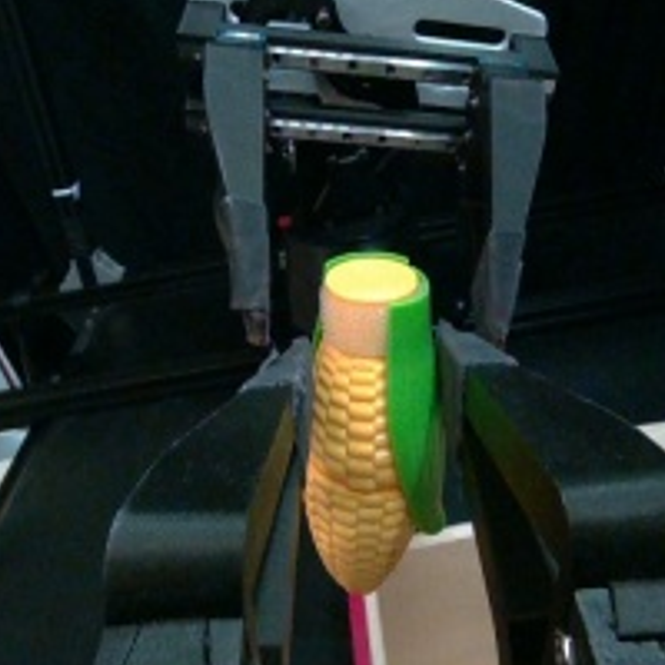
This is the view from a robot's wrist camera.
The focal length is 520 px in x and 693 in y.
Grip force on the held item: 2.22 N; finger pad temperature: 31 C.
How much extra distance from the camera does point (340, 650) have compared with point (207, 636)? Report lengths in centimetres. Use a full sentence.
Along the optical axis, point (340, 650) lies beyond point (207, 636) by 24.3 cm.
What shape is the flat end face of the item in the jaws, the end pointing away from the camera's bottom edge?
It's round, like a flat disc.
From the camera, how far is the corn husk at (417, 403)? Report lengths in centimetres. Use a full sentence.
From the viewpoint of this photo, the corn husk at (417, 403) is 12.3 cm away.
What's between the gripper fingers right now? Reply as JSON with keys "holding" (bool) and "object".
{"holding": true, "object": "toy corn"}
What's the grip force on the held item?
2.22 N
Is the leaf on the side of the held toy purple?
No, the leaf is green.
